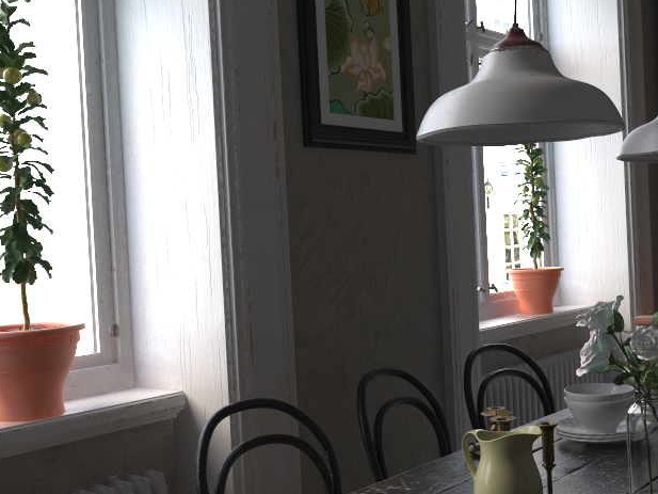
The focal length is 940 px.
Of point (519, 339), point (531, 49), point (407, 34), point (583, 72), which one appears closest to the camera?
point (531, 49)

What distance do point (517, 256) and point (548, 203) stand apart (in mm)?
6937

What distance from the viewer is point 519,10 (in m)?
11.5

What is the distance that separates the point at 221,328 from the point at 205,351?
0.29 ft

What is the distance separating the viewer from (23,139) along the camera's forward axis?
7.40ft

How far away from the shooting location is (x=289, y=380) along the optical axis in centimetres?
252

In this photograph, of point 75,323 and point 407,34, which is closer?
point 75,323

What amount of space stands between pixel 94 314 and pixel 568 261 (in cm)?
258

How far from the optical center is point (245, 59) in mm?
2443

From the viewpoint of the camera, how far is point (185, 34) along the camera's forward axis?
2451mm

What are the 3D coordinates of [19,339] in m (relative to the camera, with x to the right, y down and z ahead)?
(-0.68, 0.20, 2.17)

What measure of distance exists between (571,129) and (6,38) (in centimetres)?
130

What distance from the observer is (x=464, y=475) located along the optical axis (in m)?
2.14

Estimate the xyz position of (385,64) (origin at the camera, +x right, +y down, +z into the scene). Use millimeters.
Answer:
(176, -563, 2920)

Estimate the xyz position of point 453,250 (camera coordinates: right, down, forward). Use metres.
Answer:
(0.42, 0.01, 3.13)

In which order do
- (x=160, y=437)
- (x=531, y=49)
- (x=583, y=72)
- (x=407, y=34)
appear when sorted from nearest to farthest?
1. (x=531, y=49)
2. (x=160, y=437)
3. (x=407, y=34)
4. (x=583, y=72)

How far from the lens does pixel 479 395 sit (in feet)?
9.45

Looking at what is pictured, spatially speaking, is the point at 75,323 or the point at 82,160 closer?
the point at 75,323

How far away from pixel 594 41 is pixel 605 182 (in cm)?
67

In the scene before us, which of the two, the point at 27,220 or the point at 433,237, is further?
the point at 433,237

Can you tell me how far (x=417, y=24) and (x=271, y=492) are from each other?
5.08ft

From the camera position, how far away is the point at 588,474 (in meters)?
2.06

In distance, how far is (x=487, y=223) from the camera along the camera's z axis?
10.8 m
